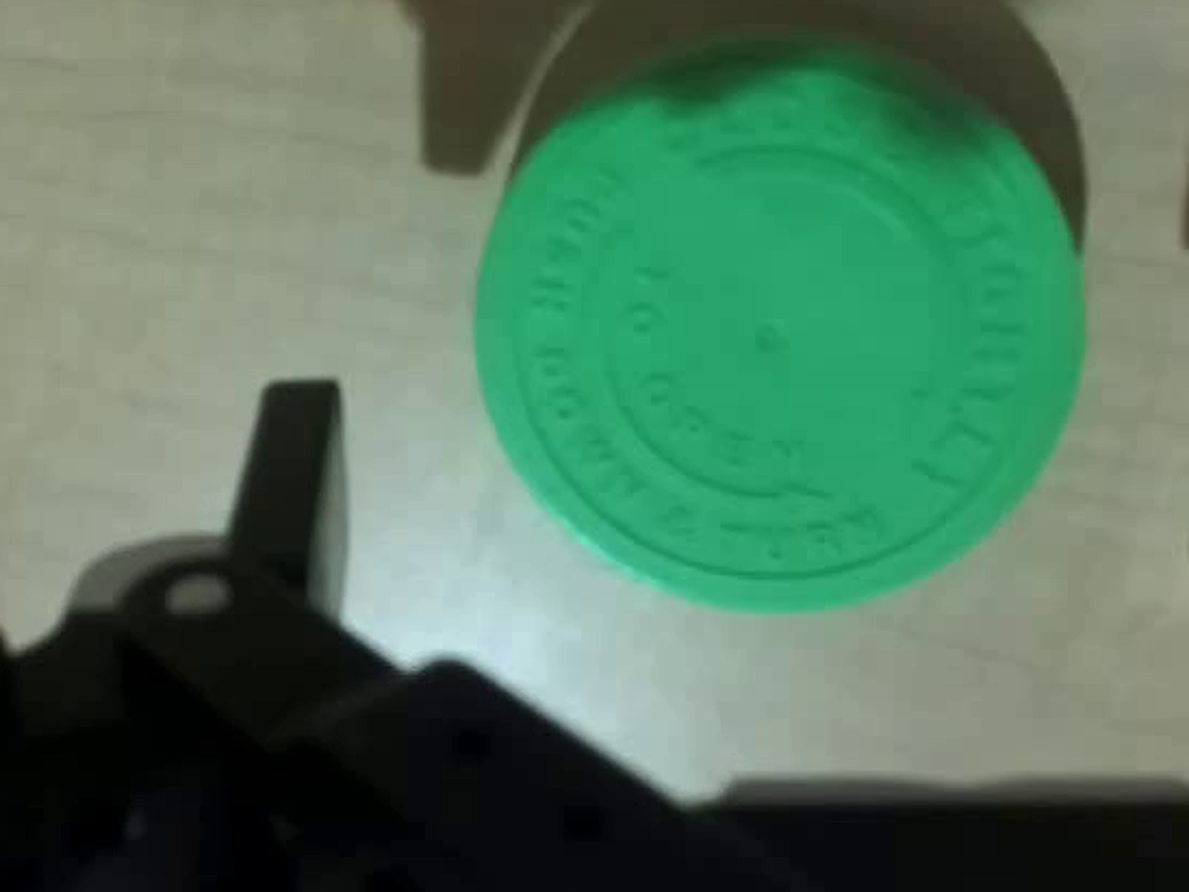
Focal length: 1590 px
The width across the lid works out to 7 cm.
